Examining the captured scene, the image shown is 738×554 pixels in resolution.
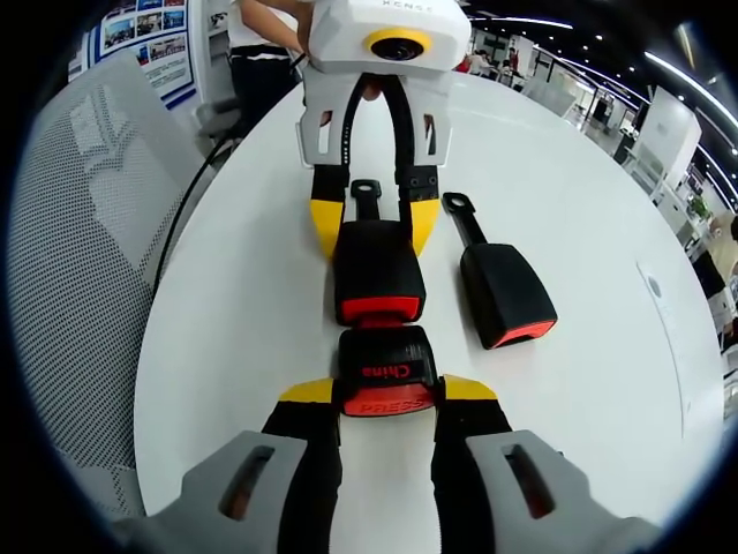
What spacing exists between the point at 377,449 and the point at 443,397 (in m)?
0.054

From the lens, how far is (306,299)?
16.1 cm

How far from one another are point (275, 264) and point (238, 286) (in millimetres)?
34

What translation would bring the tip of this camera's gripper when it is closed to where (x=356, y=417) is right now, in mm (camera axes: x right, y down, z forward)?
(-16, 13, -11)

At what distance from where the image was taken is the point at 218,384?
118mm

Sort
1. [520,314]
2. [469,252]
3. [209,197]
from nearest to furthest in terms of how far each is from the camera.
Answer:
[520,314] → [469,252] → [209,197]

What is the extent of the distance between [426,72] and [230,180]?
10.00 inches

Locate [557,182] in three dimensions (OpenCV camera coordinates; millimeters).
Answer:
(288, -151, 300)

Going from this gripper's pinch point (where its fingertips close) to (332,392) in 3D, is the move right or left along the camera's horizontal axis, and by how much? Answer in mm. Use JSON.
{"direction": "left", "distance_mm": 24}

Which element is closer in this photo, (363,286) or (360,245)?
(363,286)

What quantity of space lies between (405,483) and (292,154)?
1.168 feet

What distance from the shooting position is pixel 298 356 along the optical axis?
0.450 ft

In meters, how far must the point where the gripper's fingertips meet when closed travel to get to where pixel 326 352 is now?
0.042

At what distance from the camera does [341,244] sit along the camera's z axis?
157mm

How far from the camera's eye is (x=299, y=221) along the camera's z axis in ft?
0.674

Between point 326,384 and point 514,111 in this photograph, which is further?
point 514,111

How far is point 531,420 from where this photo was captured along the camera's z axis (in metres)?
0.118

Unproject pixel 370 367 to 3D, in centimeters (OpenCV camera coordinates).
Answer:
(-0.5, 4.6, 11.6)

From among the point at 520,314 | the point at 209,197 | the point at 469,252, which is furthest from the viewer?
the point at 209,197

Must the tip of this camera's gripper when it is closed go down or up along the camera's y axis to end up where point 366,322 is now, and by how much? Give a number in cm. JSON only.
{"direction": "up", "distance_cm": 3.5}

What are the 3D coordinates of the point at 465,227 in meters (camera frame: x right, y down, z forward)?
(0.075, -0.042, 0.204)

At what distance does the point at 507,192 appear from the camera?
10.24 inches

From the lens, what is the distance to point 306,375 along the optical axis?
131 mm

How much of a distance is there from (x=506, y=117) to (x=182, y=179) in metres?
0.696

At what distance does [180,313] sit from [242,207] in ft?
0.407

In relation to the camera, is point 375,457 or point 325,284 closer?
point 375,457

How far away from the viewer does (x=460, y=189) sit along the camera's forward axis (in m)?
0.249
